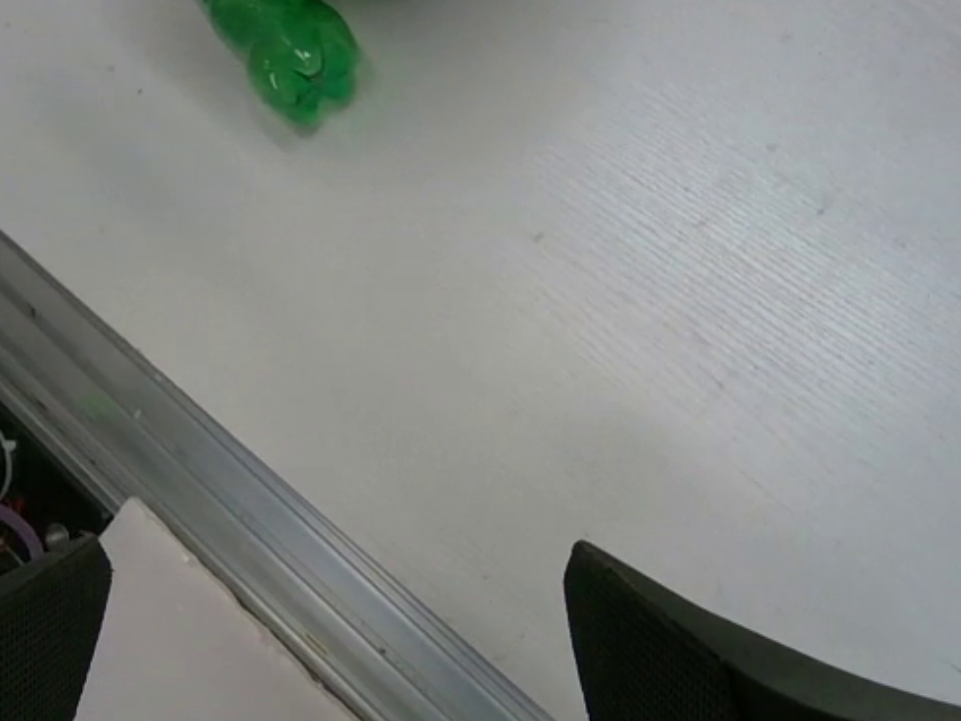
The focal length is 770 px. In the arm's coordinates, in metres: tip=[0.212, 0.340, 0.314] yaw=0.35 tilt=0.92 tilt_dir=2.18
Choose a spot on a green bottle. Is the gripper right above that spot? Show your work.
Green bottle: at (301, 54)
Going straight down, the gripper lands at: (525, 495)
Offset right in the picture: about -0.111 m
Offset up in the picture: about 0.235 m
Picture right, in the arm's axes = (cos(yaw), sin(yaw)) = (cos(0.35), sin(0.35)) = (0.939, 0.343)
Picture up, in the arm's axes = (-sin(yaw), cos(yaw)) = (-0.343, 0.939)
Move = offset right * picture right + offset up * picture up = -0.111 * (0.939, 0.343) + 0.235 * (-0.343, 0.939) = (-0.185, 0.183) m
Target = tip + move = (0.212, 0.340) + (-0.185, 0.183) = (0.027, 0.523) m
Length of the move = sqrt((-0.185)^2 + 0.183^2) = 0.260 m
Lined up (within 0.02 m)? 0.260 >= 0.02, so no
